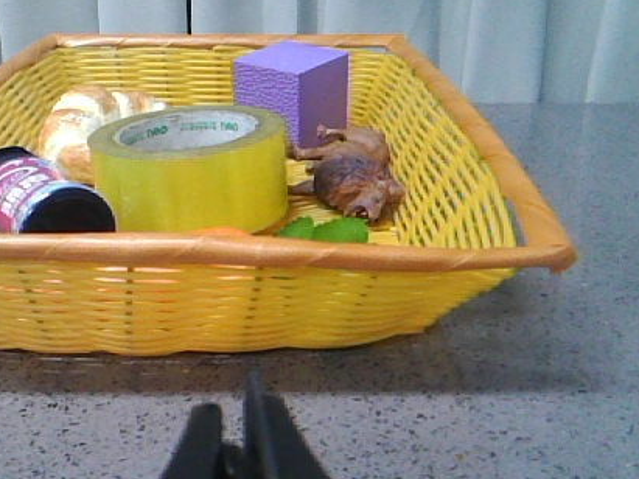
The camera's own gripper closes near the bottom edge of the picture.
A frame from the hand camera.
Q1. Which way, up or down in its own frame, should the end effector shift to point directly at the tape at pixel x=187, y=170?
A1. For pointing at the tape at pixel x=187, y=170, the required vertical shift in gripper coordinates is down.

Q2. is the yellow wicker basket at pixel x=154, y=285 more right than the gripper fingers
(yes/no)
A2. no

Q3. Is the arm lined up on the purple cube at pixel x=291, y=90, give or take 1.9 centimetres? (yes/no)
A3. no

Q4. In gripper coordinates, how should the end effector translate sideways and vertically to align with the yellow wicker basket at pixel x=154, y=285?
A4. Shift 2.9 centimetres to the left and 3.5 centimetres down.

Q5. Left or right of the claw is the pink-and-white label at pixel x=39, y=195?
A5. Left, no doubt.

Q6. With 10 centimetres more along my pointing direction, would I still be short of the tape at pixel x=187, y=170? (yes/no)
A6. yes

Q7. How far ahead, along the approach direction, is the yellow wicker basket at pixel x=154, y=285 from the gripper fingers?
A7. About 15.0 centimetres along the axis.

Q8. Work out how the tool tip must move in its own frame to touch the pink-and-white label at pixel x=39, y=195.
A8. The fingertips will meet the pink-and-white label at pixel x=39, y=195 after a gripper-frame move of 8.8 centimetres to the left, 2.6 centimetres down and 23.0 centimetres forward.

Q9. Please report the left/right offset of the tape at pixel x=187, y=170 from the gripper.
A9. About 2.4 centimetres to the left, I think.

